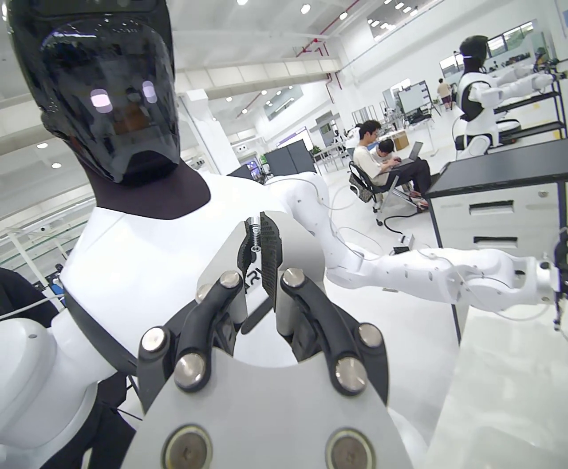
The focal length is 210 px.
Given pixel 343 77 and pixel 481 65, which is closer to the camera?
pixel 481 65

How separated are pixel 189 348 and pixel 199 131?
14.554 feet

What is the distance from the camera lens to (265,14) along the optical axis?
3874 millimetres

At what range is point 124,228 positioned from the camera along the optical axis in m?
0.233

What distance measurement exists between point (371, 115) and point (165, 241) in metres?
6.361

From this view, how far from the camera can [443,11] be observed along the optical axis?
11.708 feet

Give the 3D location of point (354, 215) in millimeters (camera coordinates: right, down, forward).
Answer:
(1298, -192, 3412)

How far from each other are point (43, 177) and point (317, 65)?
281.34 inches

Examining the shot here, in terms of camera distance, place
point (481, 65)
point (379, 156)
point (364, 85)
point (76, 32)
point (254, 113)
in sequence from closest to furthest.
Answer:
point (76, 32) < point (481, 65) < point (379, 156) < point (364, 85) < point (254, 113)

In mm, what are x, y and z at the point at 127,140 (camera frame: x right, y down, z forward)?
(-161, -96, 230)

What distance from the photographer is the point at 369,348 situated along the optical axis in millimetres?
66

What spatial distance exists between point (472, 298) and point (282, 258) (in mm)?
423

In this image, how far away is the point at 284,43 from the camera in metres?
4.962

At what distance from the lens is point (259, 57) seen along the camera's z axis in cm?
499.0

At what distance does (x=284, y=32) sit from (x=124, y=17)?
19.900 feet

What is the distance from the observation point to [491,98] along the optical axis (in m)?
1.096

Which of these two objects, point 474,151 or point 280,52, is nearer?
point 474,151

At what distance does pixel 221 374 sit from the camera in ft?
0.189

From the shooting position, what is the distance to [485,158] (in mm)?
699

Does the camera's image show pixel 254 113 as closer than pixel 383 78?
No

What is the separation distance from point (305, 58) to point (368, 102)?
209.4cm

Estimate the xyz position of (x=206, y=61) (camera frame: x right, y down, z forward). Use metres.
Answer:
(-1.363, -3.370, 4.206)

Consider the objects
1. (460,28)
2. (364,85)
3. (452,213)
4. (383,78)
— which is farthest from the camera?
(364,85)
